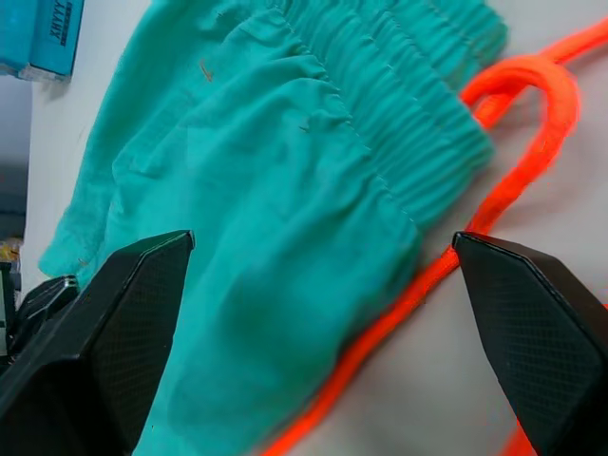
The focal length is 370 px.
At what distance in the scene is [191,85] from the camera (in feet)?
0.607

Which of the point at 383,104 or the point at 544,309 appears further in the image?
the point at 383,104

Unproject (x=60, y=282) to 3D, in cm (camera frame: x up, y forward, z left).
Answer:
(-3.3, 21.1, 13.9)

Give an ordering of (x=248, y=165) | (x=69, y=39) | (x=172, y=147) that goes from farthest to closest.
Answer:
(x=69, y=39) > (x=172, y=147) > (x=248, y=165)

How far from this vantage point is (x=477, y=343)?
92 mm

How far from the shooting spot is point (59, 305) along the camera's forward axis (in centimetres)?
20.5

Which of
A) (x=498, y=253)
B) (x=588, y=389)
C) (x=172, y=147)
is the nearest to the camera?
(x=588, y=389)

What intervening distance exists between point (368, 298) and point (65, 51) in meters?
0.580

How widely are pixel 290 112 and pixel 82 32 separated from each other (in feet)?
1.729

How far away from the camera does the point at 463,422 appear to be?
89mm

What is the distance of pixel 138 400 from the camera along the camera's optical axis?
6.8cm

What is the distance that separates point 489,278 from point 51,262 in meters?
0.310

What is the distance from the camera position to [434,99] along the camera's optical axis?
92mm

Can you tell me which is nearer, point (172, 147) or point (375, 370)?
point (375, 370)

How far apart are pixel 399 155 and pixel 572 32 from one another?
0.147 ft

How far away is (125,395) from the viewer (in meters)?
0.064

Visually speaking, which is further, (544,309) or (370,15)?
(370,15)

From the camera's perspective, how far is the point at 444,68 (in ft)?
0.303

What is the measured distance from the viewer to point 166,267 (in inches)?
3.30

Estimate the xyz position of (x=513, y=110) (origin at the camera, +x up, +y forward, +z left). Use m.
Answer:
(0.028, 0.090, -0.051)

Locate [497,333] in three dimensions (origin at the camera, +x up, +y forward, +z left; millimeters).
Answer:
(-24, 82, -43)

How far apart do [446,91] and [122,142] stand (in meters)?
0.196

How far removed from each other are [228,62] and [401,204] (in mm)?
102
